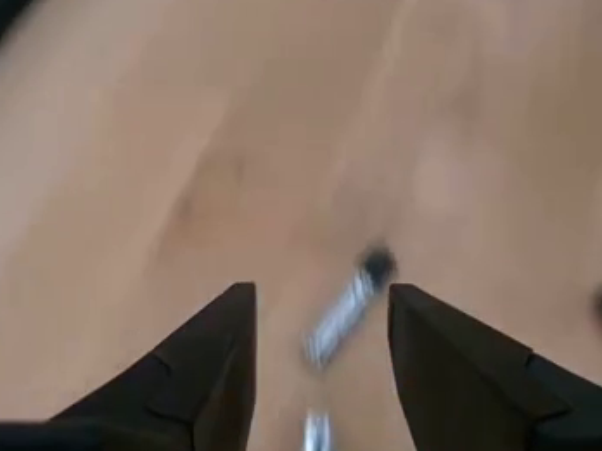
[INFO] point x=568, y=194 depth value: 0.201 metres.
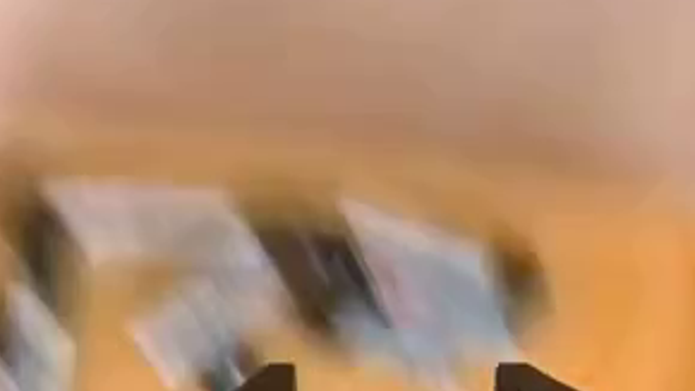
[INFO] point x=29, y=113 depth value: 0.163 metres.
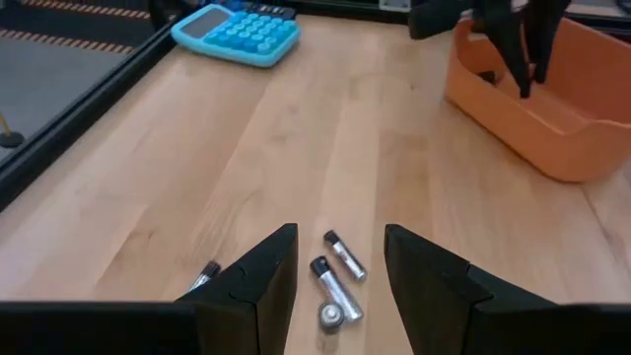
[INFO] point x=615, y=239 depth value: 0.258 metres.
